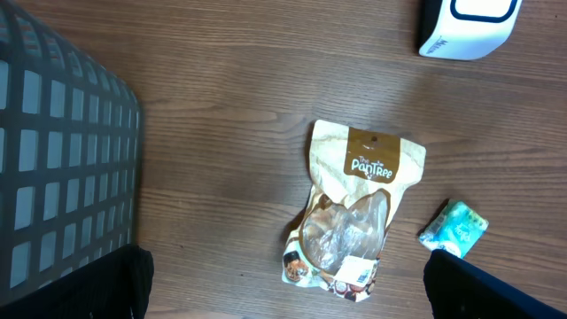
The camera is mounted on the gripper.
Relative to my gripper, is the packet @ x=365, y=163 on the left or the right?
right
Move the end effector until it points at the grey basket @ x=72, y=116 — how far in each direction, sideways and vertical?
left by 0.167 meters; up by 0.004 meters
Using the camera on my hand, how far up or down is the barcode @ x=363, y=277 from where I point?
down by 0.229 meters
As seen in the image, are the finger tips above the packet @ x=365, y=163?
no
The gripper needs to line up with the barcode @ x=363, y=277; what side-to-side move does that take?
right by 0.102 meters
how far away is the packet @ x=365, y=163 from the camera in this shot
about 0.353 meters
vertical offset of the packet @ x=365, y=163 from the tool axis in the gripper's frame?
down by 0.087 meters
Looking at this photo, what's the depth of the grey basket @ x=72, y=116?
about 0.224 meters
